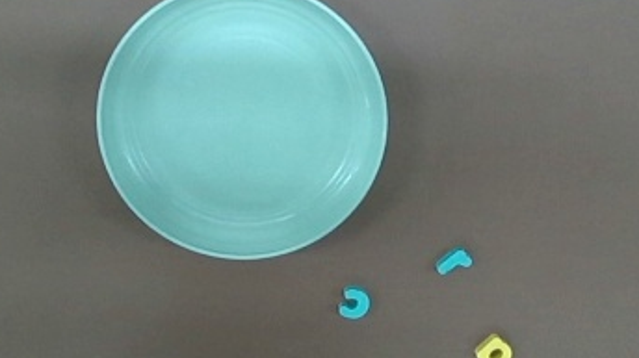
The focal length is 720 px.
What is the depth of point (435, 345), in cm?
57.3
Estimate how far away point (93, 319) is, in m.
0.554
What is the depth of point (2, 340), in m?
0.555
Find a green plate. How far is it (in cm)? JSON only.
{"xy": [244, 97], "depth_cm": 51.0}
